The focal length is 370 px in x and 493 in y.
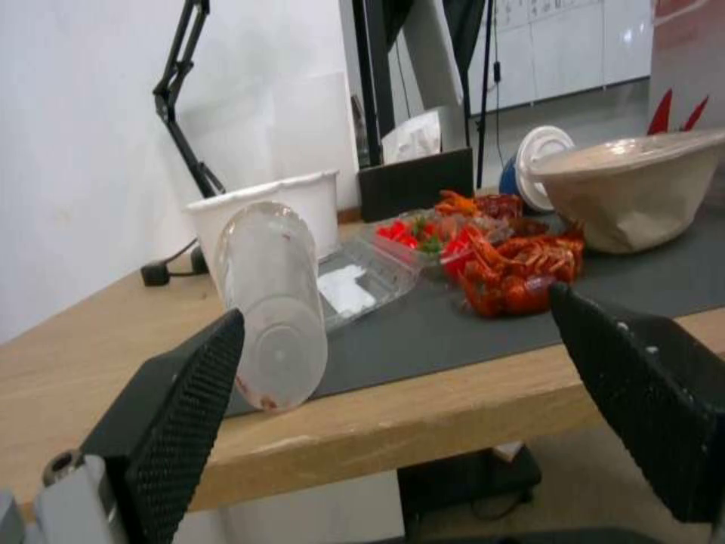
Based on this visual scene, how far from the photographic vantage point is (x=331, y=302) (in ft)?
1.172

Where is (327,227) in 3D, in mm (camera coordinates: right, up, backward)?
(-54, 55, -511)

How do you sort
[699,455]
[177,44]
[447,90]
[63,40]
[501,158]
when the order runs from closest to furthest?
1. [699,455]
2. [177,44]
3. [63,40]
4. [447,90]
5. [501,158]

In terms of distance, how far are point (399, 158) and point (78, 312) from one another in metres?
0.598

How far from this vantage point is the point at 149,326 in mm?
434

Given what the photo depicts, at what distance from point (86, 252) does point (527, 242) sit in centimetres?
92.5

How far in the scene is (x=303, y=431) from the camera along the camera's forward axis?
20.5 centimetres

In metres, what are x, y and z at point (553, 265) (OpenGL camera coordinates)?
(0.140, 0.009, -0.276)

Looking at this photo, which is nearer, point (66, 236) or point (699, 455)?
point (699, 455)

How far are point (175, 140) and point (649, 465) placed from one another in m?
0.790

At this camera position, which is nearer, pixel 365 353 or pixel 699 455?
pixel 699 455

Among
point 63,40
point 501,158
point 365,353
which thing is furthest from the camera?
point 501,158

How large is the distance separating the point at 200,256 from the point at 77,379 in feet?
0.986

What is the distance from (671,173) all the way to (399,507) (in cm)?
91.2

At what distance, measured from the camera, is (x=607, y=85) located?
8.376 ft

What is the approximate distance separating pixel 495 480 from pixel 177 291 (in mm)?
968

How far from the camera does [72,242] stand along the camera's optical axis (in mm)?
815

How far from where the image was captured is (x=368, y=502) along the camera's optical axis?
1.001 meters

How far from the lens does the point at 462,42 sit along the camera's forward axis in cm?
129.6

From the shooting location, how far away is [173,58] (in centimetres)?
63.7

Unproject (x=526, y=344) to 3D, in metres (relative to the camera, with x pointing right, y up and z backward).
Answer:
(0.101, -0.030, -0.235)

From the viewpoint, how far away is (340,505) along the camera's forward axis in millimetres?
995

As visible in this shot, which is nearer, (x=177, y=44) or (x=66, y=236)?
(x=177, y=44)
